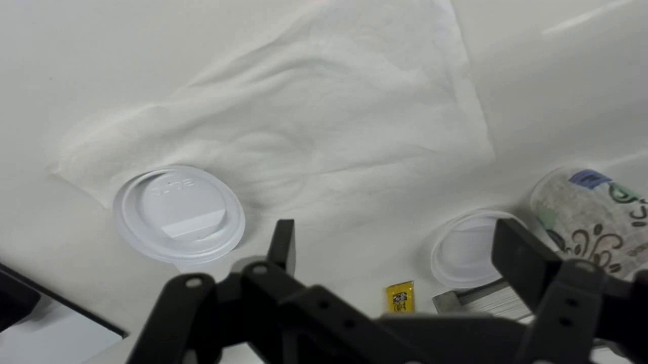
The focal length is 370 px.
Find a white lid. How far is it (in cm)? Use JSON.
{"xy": [176, 208], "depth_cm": 29.2}
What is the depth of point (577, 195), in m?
0.28
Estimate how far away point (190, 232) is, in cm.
30.4
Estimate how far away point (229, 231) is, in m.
0.30
